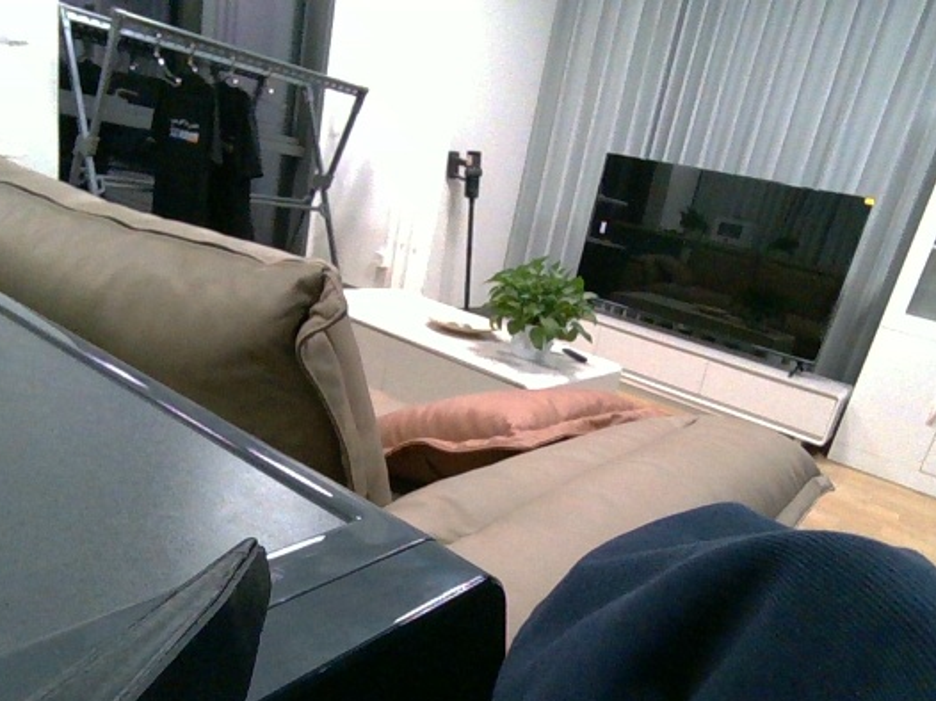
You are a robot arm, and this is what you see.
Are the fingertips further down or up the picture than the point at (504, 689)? In the picture, the fingertips appear further up.
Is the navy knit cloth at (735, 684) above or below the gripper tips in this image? In the image, the navy knit cloth at (735, 684) is below the gripper tips.
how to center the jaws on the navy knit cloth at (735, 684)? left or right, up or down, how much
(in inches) Approximately 0.9 inches right and 0.2 inches down.
